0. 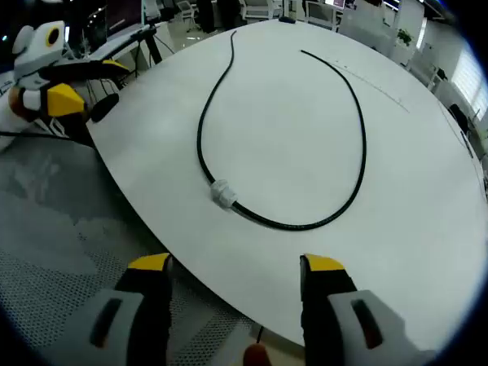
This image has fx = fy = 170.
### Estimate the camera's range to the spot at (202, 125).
About 10.2 inches

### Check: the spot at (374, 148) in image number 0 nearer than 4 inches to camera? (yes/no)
No

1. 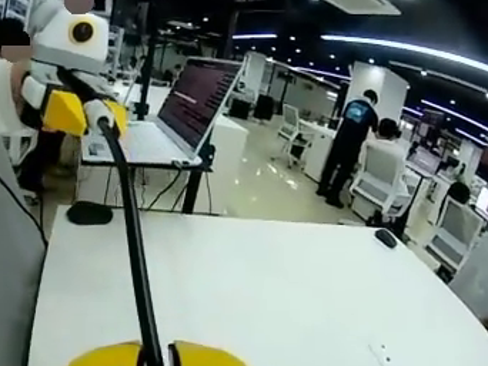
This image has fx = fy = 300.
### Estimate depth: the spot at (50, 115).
About 7.3 inches

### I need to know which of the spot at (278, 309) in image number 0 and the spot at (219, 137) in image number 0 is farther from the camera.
The spot at (219, 137) in image number 0

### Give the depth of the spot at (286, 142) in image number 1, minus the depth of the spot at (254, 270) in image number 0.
183.1 inches

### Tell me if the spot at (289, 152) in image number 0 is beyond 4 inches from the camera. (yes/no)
Yes

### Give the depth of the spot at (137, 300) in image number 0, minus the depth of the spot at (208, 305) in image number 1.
-16.9 inches

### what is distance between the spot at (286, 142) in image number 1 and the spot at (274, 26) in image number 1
About 94.3 inches

